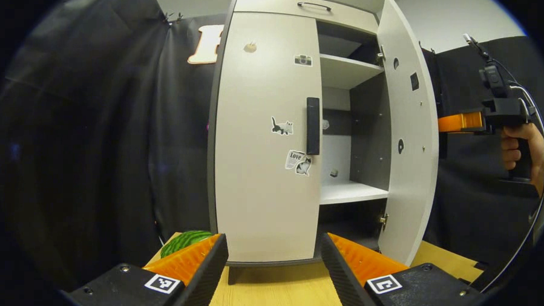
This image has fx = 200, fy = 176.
Input: Which sits closer to the camera, the spot at pixel 300,228 or the spot at pixel 189,17, in this frame?
Output: spot at pixel 300,228
Input: Seen from the camera, which is farther off, the spot at pixel 190,196 or the spot at pixel 301,225?
Output: spot at pixel 190,196
Input: I'd like the distance from the camera to the spot at pixel 355,101. (Unit: centimetres) Digits only.
Output: 69.6
Input: Estimate how far from the lens the spot at pixel 147,170 is. (Unit: centimetres) Digits only.
Output: 75.6
Input: For the log: distance between the spot at pixel 189,17 and the spot at pixel 147,170 (centimetres)? Digits only.
Output: 98.8
Input: I want to know how far the spot at pixel 177,126 is from the spot at pixel 301,225. (Unit: centimetres) Digits only.
Output: 68.5
Input: distance camera the spot at pixel 177,126
(Unit: centimetres) Digits only.
Output: 78.3
